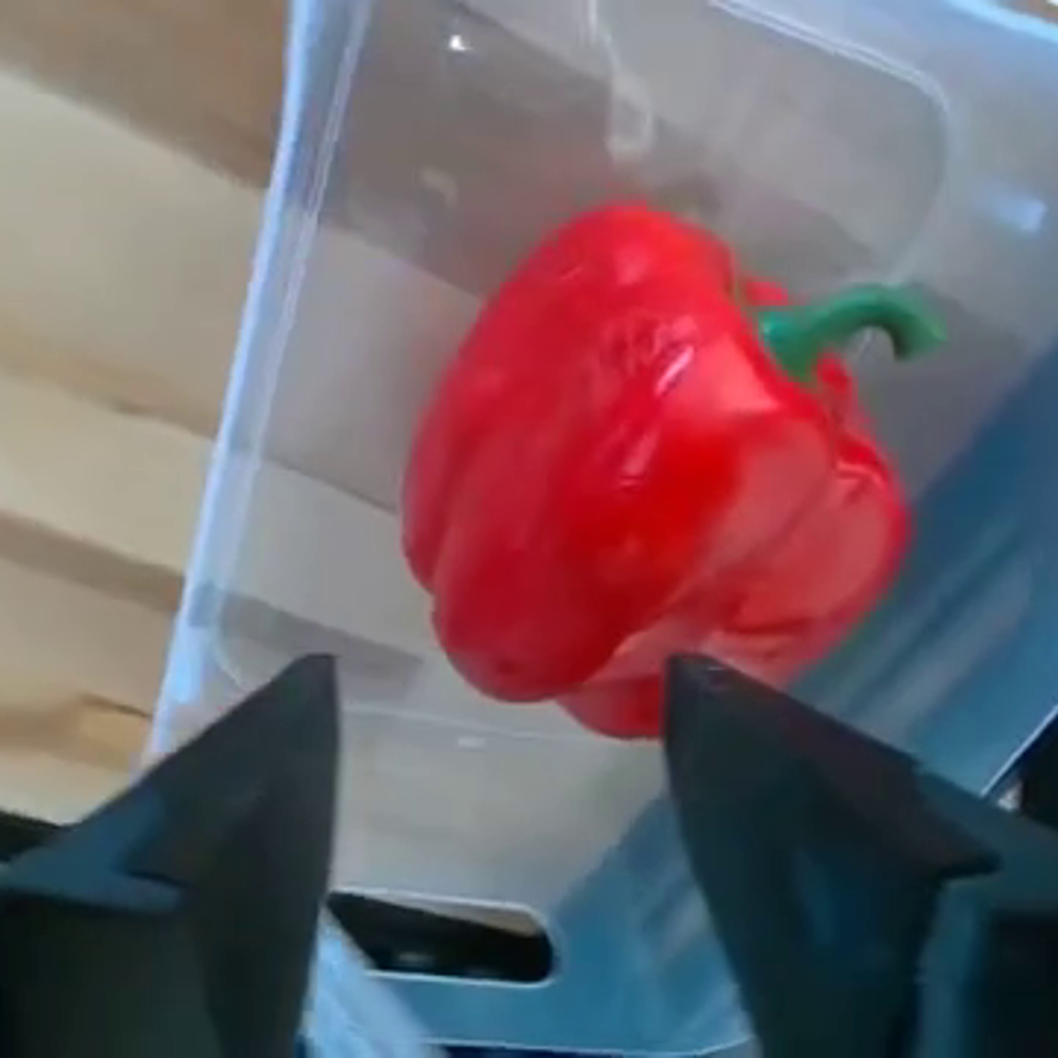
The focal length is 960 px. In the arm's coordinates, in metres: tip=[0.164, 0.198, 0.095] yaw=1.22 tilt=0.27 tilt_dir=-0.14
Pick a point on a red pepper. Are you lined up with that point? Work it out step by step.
Red pepper: at (656, 509)
Where the gripper would land: (494, 538)
Offset right in the picture ≈ 0.020 m
Offset up in the picture ≈ 0.009 m
Picture right, in the arm's axes = (cos(yaw), sin(yaw)) = (cos(1.22), sin(1.22)) = (0.344, 0.939)
Picture up, in the arm's axes = (-sin(yaw), cos(yaw)) = (-0.939, 0.344)
Move = offset right × picture right + offset up × picture up = 0.020 × (0.344, 0.939) + 0.009 × (-0.939, 0.344) = (-0.002, 0.022) m
Goal = tip + move = (0.164, 0.198) + (-0.002, 0.022) = (0.162, 0.220) m
Length of the move = √((-0.002)² + 0.022²) = 0.022 m
Lined up (within 0.02 m)? 0.022 ≥ 0.02, so no
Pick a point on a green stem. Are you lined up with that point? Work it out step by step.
Green stem: at (903, 321)
Where the gripper would land: (494, 538)
Offset right in the picture ≈ 0.090 m
Offset up in the picture ≈ 0.001 m
Picture right, in the arm's axes = (cos(yaw), sin(yaw)) = (cos(1.22), sin(1.22)) = (0.344, 0.939)
Picture up, in the arm's axes = (-sin(yaw), cos(yaw)) = (-0.939, 0.344)
Move = offset right × picture right + offset up × picture up = 0.090 × (0.344, 0.939) + 0.001 × (-0.939, 0.344) = (0.030, 0.085) m
Goal = tip + move = (0.164, 0.198) + (0.030, 0.085) = (0.194, 0.283) m
Length of the move = √(0.030² + 0.085²) = 0.090 m
Lined up (within 0.02 m)? 0.090 ≥ 0.02, so no
